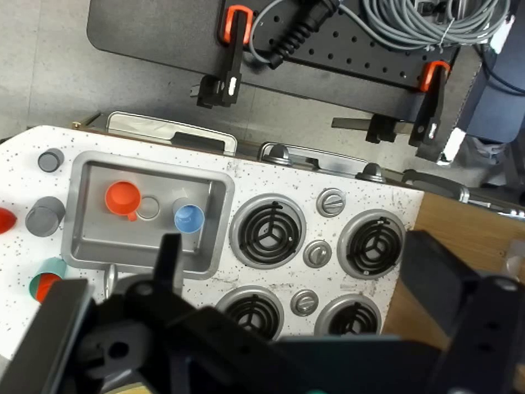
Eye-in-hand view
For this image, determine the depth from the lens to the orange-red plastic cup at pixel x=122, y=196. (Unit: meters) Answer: Around 0.643 m.
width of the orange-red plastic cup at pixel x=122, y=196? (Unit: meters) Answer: Around 0.056 m.
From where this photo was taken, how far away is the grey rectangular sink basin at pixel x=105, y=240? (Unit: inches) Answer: Around 27.2 in.
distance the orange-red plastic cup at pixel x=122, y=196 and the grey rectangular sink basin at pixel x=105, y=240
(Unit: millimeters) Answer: Around 98 mm.
